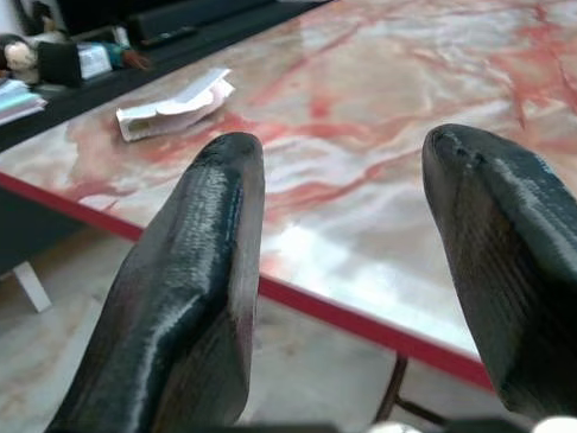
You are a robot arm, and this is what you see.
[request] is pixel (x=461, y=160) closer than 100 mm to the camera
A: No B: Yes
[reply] B
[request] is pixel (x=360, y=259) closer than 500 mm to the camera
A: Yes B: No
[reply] A
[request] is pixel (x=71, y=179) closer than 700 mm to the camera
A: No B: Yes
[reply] B
